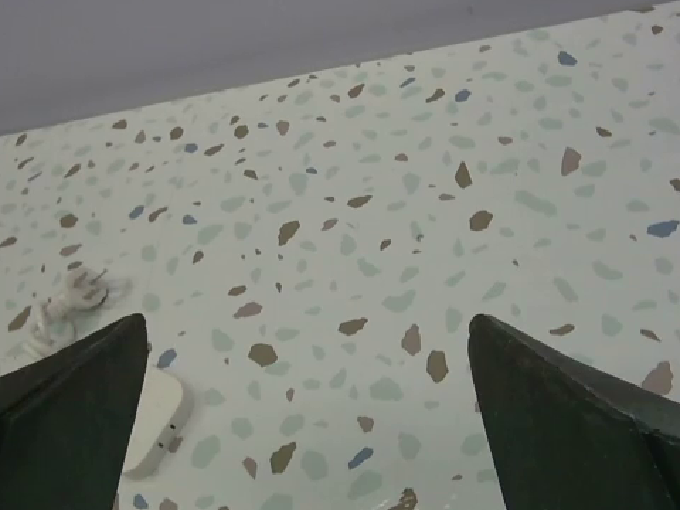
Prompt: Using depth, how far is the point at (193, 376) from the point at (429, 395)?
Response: The straight-line distance between the point at (193, 376) and the point at (429, 395) is 15.6 centimetres.

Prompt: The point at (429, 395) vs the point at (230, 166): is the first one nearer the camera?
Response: yes

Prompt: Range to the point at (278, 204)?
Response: Seen from the camera, the point at (278, 204) lies at a depth of 44.5 centimetres.

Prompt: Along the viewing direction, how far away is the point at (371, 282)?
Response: The point at (371, 282) is at a depth of 38.0 centimetres.

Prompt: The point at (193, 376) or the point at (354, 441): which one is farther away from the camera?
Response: Of the point at (193, 376) and the point at (354, 441), the more distant from the viewpoint is the point at (193, 376).

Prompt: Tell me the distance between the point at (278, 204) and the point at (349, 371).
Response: The real-world distance between the point at (278, 204) and the point at (349, 371) is approximately 16.0 centimetres.

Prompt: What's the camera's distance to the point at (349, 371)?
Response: The camera sees the point at (349, 371) at a depth of 34.5 centimetres.

